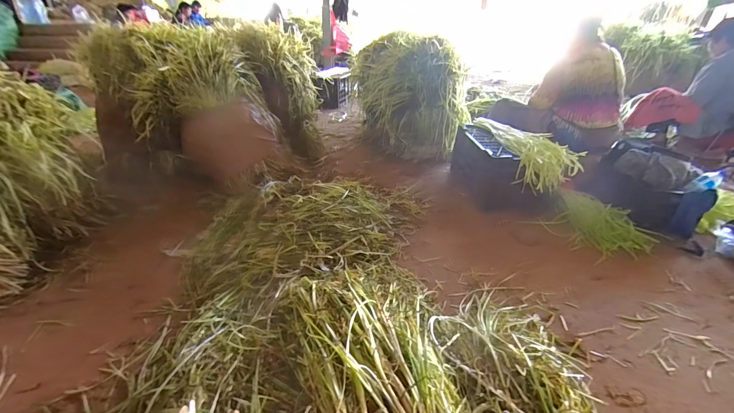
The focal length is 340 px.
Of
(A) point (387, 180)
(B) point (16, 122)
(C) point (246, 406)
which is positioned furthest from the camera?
(A) point (387, 180)

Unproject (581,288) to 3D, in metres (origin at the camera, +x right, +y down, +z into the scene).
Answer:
(0.698, 0.267, 1.099)

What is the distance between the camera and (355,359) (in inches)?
27.86

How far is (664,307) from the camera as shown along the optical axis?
3.388 ft

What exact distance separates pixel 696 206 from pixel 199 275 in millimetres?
1778

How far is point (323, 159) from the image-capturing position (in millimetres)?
1894

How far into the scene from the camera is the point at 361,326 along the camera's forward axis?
0.76m

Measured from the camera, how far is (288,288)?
98.1 cm

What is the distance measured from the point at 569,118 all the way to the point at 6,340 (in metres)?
2.24

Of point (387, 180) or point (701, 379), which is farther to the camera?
point (387, 180)

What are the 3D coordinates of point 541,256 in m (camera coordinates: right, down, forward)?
(0.634, 0.182, 1.224)

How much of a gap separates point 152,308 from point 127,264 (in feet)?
0.93

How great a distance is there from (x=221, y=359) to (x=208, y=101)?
110.7cm

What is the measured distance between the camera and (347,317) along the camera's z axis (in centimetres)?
78.0

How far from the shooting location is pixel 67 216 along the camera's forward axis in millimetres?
1316

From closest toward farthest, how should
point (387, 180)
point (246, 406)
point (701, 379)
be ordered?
point (246, 406) < point (701, 379) < point (387, 180)

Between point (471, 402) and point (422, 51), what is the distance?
143.8 cm

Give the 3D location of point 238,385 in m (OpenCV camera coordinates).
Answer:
(-0.274, 0.383, 0.722)

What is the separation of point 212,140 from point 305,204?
0.68m

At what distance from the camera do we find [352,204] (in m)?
1.28

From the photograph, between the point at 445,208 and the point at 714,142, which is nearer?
the point at 445,208

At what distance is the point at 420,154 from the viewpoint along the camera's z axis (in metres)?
1.88

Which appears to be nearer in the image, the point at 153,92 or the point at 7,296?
the point at 7,296
